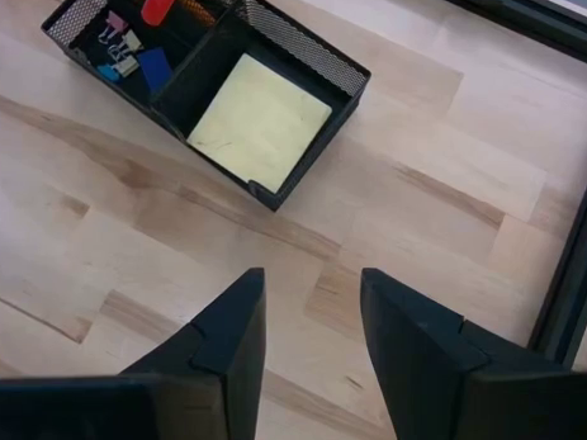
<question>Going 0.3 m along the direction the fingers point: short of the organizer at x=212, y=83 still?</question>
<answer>no</answer>
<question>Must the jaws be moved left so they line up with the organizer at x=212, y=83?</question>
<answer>yes</answer>
